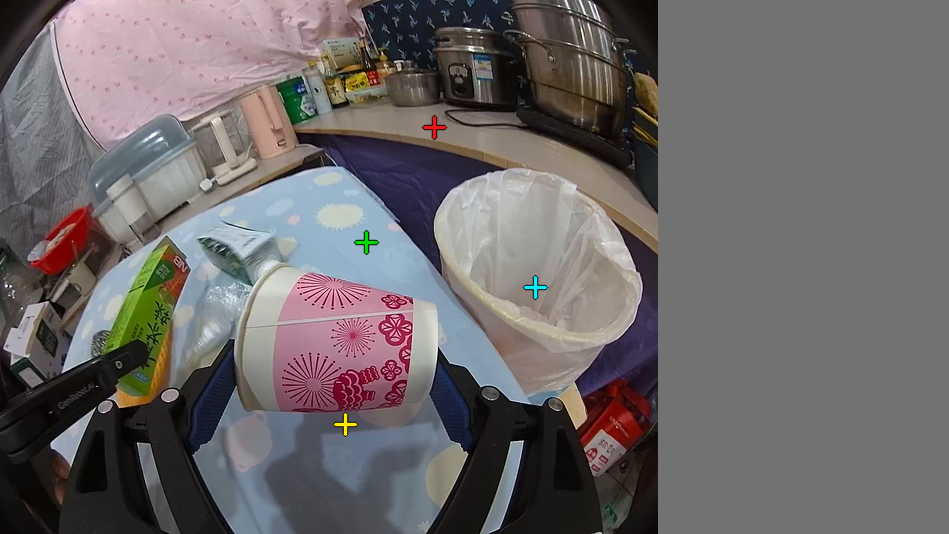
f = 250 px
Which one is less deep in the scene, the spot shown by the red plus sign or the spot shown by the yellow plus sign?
The spot shown by the yellow plus sign.

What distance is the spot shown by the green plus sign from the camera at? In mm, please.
286 mm.

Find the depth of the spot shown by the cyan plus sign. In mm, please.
315 mm.

